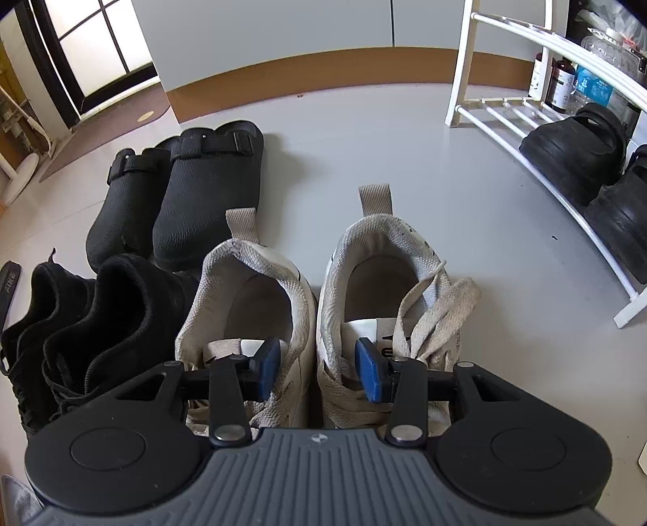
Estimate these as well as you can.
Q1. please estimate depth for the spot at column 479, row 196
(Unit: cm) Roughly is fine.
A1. Roughly 34 cm from the viewpoint.

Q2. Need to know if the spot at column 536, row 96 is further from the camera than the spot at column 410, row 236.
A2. yep

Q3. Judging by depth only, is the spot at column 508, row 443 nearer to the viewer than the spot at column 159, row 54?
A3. yep

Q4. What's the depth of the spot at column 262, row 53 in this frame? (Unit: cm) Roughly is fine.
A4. It's about 47 cm away.

